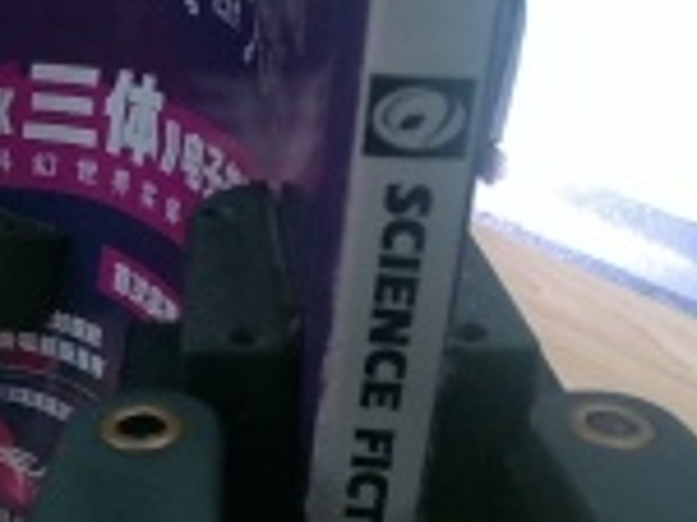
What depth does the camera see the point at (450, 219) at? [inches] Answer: The camera sees the point at (450, 219) at a depth of 2.5 in.
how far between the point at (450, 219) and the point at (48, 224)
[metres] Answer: In the real scene, the point at (450, 219) and the point at (48, 224) are separated by 0.142 m, point to point.
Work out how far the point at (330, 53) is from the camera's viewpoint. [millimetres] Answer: From the viewpoint of this photo, the point at (330, 53) is 68 mm away.
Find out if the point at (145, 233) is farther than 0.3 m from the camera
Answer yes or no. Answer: no
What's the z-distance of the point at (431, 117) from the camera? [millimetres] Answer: In this image, the depth of the point at (431, 117) is roughly 61 mm.
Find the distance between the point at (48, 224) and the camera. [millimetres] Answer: The distance from the camera to the point at (48, 224) is 190 mm.
